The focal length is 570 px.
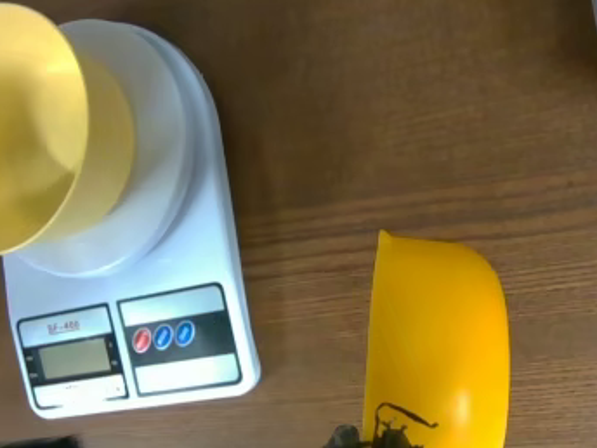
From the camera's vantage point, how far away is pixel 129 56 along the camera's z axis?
1.045ft

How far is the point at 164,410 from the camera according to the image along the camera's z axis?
0.340 meters

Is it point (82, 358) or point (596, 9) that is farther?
point (82, 358)

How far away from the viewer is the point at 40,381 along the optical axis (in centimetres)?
35.5

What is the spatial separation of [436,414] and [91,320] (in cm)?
27.0

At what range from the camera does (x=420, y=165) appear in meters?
0.289

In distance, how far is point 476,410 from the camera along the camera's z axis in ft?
0.367

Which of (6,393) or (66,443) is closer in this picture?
(66,443)

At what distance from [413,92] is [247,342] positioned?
159 mm

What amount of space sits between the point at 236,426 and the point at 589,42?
0.274 m

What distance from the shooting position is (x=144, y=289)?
0.323m

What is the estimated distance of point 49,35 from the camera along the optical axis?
28.9 centimetres

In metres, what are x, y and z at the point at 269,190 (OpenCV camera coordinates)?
(-0.015, -0.019, 0.323)

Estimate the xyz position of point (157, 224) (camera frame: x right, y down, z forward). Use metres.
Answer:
(-0.073, 0.001, 0.308)

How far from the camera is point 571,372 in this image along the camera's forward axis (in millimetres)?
251

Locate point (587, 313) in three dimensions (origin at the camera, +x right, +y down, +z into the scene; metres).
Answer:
(0.137, 0.042, 0.250)

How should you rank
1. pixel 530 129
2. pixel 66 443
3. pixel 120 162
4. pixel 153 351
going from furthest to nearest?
pixel 153 351 > pixel 120 162 > pixel 530 129 > pixel 66 443

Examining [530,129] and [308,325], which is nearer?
[530,129]

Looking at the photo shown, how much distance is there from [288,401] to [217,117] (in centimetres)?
16.2

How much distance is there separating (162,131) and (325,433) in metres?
0.181

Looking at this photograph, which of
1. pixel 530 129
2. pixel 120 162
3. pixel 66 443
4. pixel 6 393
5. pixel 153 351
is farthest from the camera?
pixel 6 393

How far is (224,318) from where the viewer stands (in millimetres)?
305

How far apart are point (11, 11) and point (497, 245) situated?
25.7 centimetres
